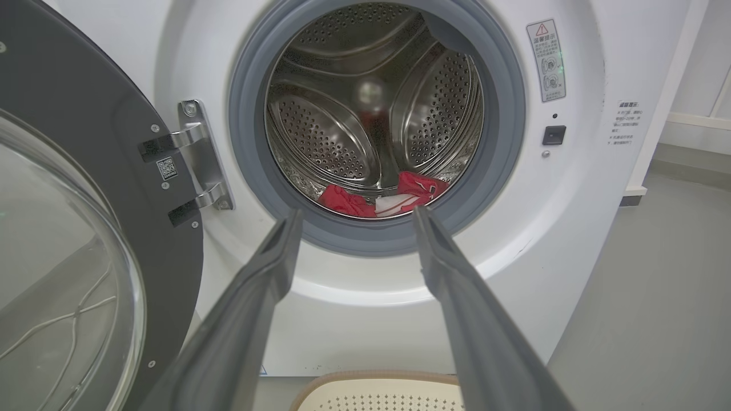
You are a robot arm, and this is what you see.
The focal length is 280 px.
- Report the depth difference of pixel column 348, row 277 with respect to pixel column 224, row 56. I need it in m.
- 0.146 m.
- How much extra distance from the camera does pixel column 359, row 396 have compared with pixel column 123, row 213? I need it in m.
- 0.192 m.
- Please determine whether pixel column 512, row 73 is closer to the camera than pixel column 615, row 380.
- Yes.
